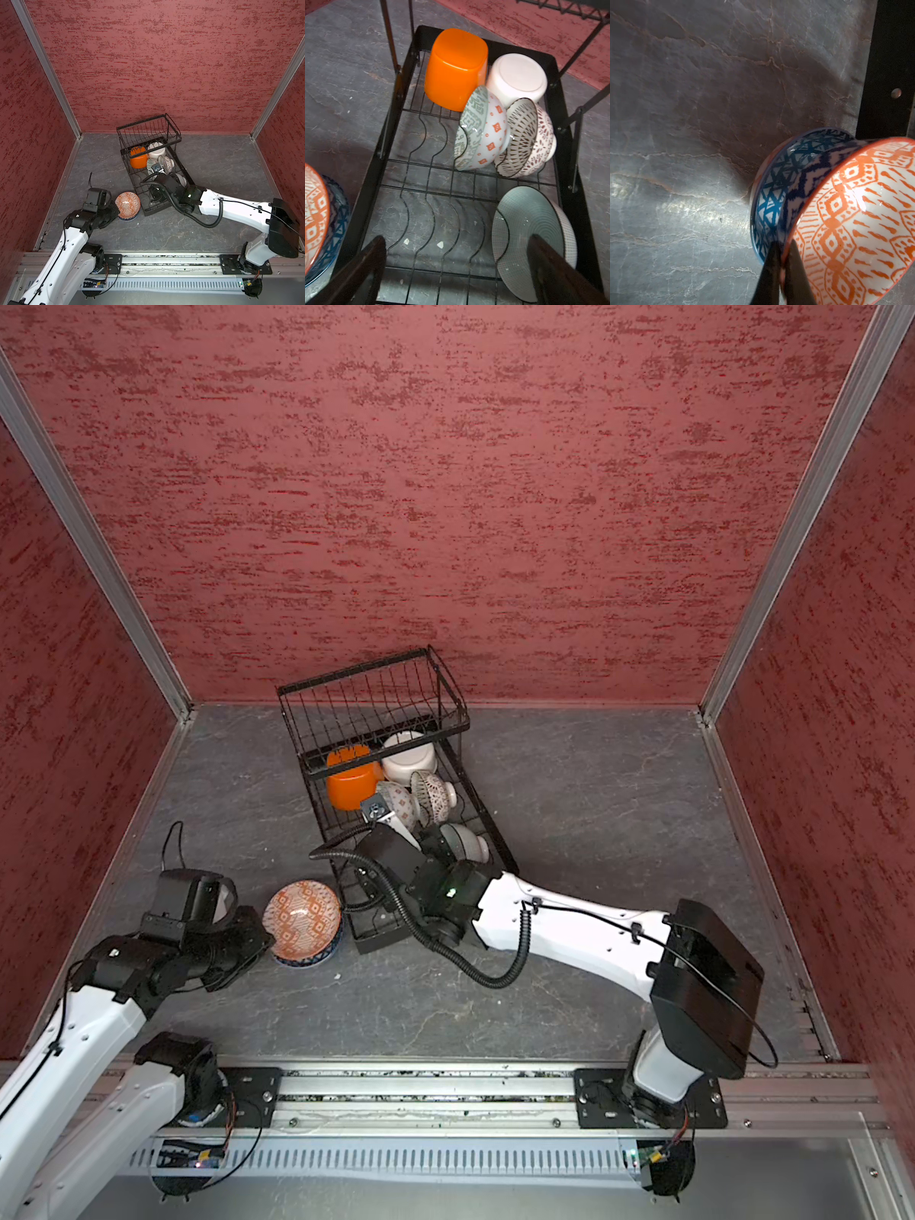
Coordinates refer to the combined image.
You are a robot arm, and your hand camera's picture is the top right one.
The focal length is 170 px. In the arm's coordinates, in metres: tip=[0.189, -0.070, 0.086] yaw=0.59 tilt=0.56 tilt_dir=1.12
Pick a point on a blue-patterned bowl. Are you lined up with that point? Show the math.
Blue-patterned bowl: at (772, 190)
Going straight down, the gripper lands at: (740, 194)
Error right in the picture ≈ 0.003 m
Error up in the picture ≈ 0.026 m
Picture right, in the arm's axes = (cos(yaw), sin(yaw)) = (cos(0.59), sin(0.59)) = (0.831, 0.556)
Picture up, in the arm's axes = (-sin(yaw), cos(yaw)) = (-0.556, 0.831)
Move = error right × picture right + error up × picture up = 0.003 × (0.831, 0.556) + 0.026 × (-0.556, 0.831) = (-0.012, 0.023) m
New position = tip + move = (0.189, -0.070) + (-0.012, 0.023) = (0.177, -0.047) m
Distance to move = √((-0.012)² + 0.023²) = 0.026 m
Lined up (within 0.02 m)? 0.026 ≥ 0.02, so no
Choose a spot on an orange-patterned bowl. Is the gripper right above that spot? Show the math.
Orange-patterned bowl: at (870, 212)
Going straight down, the gripper lands at: (740, 194)
Error right in the picture ≈ 0.092 m
Error up in the picture ≈ -0.008 m
Picture right, in the arm's axes = (cos(yaw), sin(yaw)) = (cos(0.59), sin(0.59)) = (0.831, 0.556)
Picture up, in the arm's axes = (-sin(yaw), cos(yaw)) = (-0.556, 0.831)
Move = error right × picture right + error up × picture up = 0.092 × (0.831, 0.556) + (-0.008) × (-0.556, 0.831) = (0.081, 0.045) m
New position = tip + move = (0.189, -0.070) + (0.081, 0.045) = (0.270, -0.025) m
Distance to move = √(0.081² + 0.045²) = 0.093 m
Lined up (within 0.02 m)? 0.093 ≥ 0.02, so no
